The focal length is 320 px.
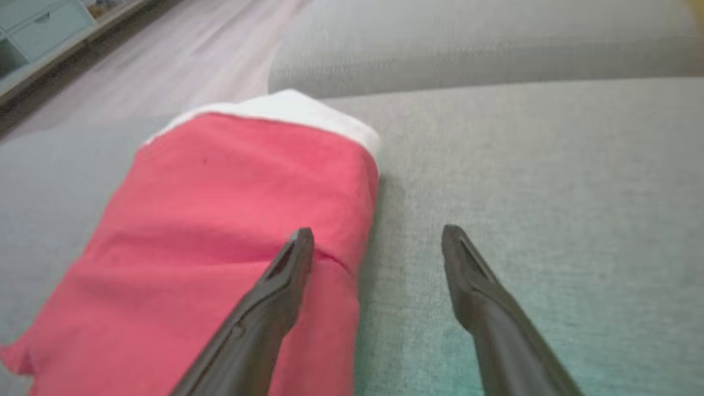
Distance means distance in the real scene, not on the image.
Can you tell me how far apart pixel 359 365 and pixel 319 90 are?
38.7cm

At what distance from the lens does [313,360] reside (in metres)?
0.089

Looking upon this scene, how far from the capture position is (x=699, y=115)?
17.5cm

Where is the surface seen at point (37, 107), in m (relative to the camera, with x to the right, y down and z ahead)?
(-1.652, -0.475, 1.720)

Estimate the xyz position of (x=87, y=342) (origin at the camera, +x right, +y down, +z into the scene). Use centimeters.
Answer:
(-9.2, 5.0, 11.1)

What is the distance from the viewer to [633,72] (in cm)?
32.3

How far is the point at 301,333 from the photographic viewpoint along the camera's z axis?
3.65 inches

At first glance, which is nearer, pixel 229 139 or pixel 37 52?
pixel 229 139

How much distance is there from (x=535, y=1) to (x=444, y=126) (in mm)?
284

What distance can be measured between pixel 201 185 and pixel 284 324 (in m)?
0.085

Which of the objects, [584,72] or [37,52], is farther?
[37,52]

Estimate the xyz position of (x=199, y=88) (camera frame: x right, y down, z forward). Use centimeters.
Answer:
(-61.8, -44.3, 134.4)

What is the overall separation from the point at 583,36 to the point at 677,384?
0.365m

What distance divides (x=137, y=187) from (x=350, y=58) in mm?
336

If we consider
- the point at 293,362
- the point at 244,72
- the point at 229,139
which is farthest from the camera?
the point at 244,72

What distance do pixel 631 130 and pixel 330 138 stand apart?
178mm

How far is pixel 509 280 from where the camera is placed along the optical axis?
0.131 metres

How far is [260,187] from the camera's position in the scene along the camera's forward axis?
133 millimetres

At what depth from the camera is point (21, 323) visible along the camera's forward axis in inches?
7.27

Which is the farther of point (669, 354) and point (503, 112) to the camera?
point (503, 112)

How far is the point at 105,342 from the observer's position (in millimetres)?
109

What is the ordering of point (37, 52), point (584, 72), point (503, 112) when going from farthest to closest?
point (37, 52) > point (584, 72) > point (503, 112)

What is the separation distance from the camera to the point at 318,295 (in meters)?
0.099
